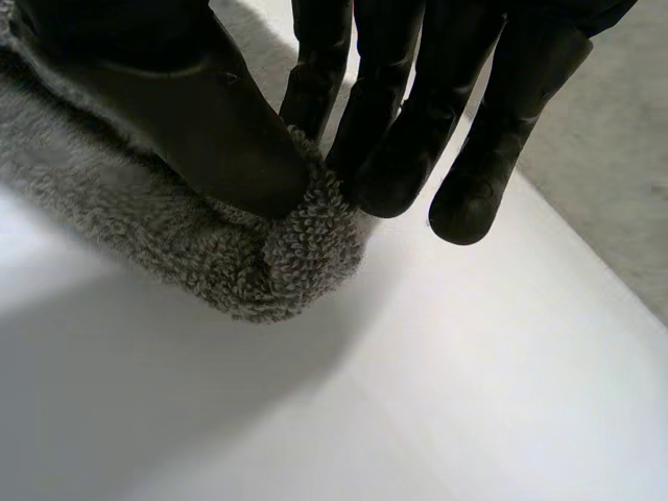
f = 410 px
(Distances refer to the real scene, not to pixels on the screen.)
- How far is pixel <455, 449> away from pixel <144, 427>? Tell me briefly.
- Around 0.192m.
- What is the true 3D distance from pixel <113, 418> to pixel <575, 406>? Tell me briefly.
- Close to 0.353m.
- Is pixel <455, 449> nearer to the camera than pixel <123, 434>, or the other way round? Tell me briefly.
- Pixel <123, 434> is closer to the camera.
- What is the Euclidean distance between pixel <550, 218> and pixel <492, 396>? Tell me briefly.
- Approximately 0.334m.
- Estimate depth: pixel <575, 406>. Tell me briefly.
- 0.348m from the camera.
